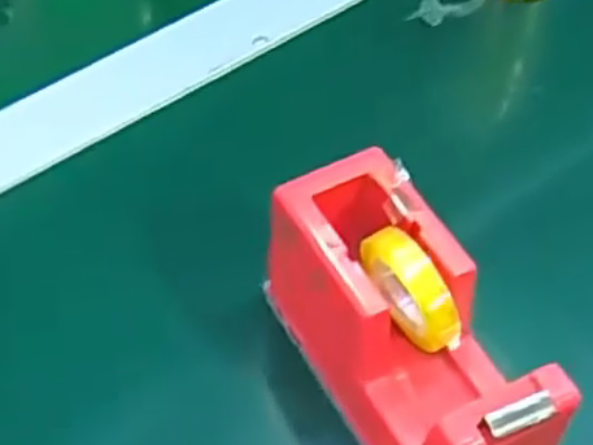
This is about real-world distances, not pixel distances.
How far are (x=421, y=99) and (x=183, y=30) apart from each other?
0.501 feet

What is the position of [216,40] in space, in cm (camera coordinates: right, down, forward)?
(-4.4, -9.9, 52.1)

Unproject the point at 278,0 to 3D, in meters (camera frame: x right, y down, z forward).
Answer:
(-0.011, -0.126, 0.545)

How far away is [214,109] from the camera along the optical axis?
20.34 inches

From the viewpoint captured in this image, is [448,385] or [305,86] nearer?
[448,385]

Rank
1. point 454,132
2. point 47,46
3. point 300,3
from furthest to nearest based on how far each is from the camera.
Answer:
point 47,46
point 454,132
point 300,3

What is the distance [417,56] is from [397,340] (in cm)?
24.1

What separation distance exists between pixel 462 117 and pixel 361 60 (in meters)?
0.088

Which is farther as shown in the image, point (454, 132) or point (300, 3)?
point (454, 132)

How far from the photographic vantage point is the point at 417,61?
22.44 inches

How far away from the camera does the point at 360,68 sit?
1.827 ft

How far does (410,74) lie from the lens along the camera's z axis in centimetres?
57.3

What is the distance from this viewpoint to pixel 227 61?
514 millimetres

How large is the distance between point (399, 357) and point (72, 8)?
68.4 centimetres

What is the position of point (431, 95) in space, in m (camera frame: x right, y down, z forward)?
(0.080, -0.076, 0.586)

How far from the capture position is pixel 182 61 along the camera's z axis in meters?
0.512

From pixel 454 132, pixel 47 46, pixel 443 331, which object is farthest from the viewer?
pixel 47 46

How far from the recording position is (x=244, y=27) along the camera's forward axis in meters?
0.529

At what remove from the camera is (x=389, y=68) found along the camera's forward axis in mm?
566

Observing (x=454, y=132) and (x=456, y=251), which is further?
(x=454, y=132)

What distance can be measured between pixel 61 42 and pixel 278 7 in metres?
0.472

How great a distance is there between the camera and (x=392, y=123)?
0.584 metres

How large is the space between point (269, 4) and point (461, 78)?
127 mm
